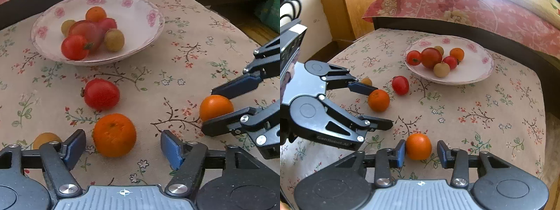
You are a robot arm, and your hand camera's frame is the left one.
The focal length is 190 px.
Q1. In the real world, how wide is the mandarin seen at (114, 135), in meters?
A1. approximately 0.035 m

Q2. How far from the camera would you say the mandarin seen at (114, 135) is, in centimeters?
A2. approximately 14.0 cm

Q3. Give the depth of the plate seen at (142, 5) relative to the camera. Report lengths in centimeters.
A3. approximately 27.1 cm

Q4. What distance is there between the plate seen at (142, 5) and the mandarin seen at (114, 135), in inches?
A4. approximately 8.5 in

